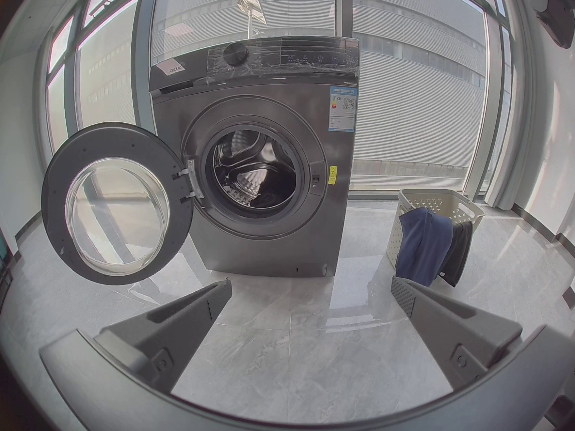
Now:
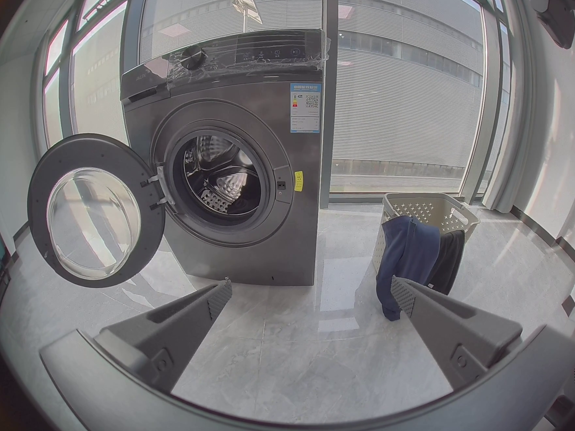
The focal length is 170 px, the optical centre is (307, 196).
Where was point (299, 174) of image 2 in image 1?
[334, 168]
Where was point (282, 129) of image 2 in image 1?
[321, 127]
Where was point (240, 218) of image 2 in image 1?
[269, 211]
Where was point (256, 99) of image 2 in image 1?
[299, 98]
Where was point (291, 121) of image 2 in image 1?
[329, 120]
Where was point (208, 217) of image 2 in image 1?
[236, 210]
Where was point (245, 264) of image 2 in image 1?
[271, 257]
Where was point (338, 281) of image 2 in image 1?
[357, 272]
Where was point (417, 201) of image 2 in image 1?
[428, 196]
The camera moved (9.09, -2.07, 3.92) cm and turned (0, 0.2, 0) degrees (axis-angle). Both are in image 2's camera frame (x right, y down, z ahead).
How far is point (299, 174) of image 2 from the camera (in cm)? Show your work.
Same point in image 1: (334, 168)
Lens distortion: small
Without the rotation = (334, 168) rotated by (0, -0.2, 0) degrees = (333, 168)
Parallax in x = 333 − 299 = 34 px
Pixels from centre = 333 − 307 = 26 px
Depth = (focal length × move right − pixels from centre × move ahead) ÷ parallax = (170 × 9.09 − 26 × 3.92) ÷ 34 = (1545.3 − 101.92) ÷ 34 = 1443.38 ÷ 34 = 42.5 cm
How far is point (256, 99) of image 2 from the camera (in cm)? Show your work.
Same point in image 1: (299, 98)
Lens distortion: too large to triangulate
Depth by eye ≈ 33.5 cm
